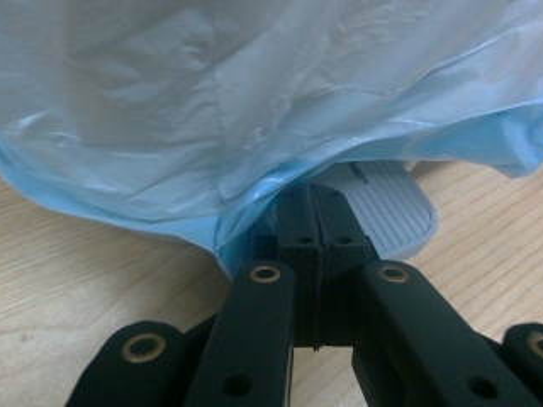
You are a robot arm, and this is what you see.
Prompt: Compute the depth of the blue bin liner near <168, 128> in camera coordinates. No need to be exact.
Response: The blue bin liner near <168, 128> has a depth from the camera of 7 cm.

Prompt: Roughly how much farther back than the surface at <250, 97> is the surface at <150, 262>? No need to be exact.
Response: The depth gap between the surface at <250, 97> and the farther surface at <150, 262> is 7 cm.

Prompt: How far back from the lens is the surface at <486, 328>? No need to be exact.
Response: The camera depth at the surface at <486, 328> is 14 cm.

